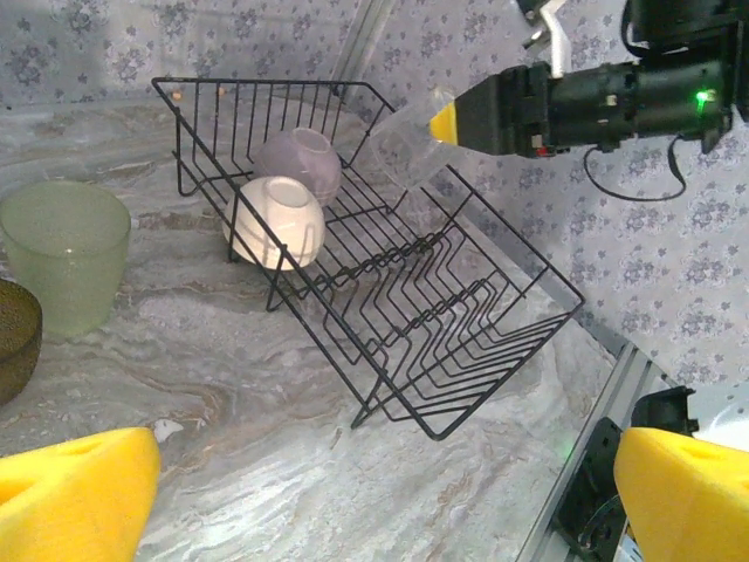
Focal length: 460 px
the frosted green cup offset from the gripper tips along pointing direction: 22 cm
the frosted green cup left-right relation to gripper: left
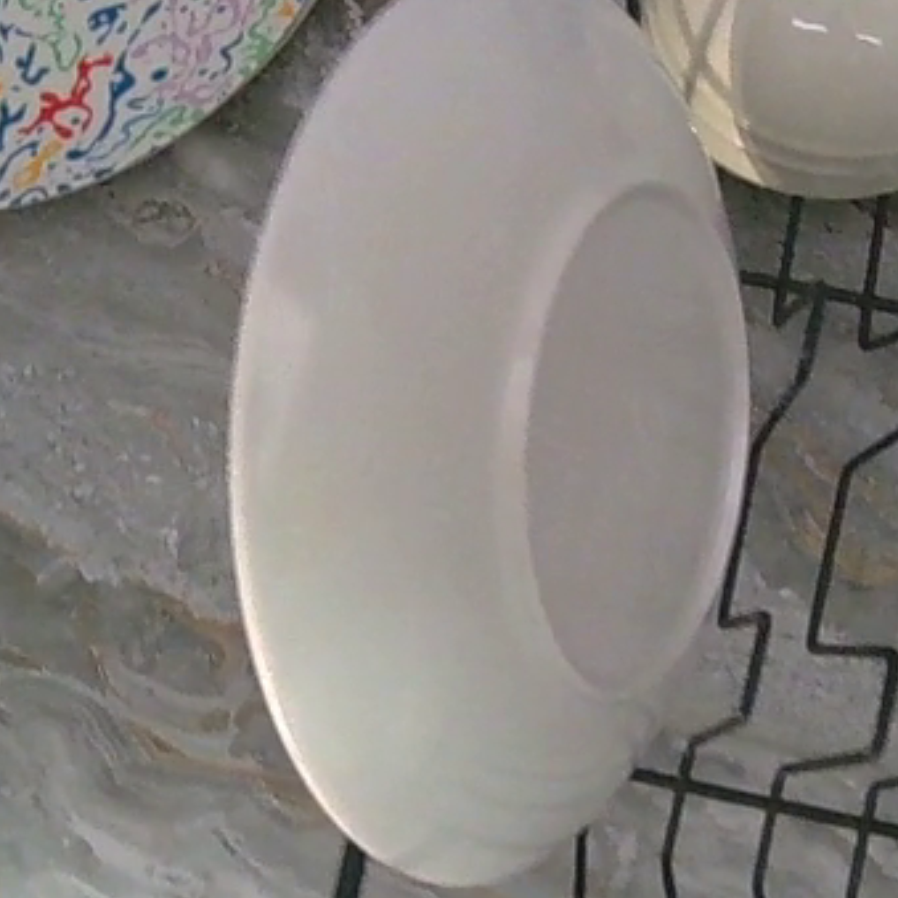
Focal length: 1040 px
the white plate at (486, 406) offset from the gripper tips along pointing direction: 10 cm
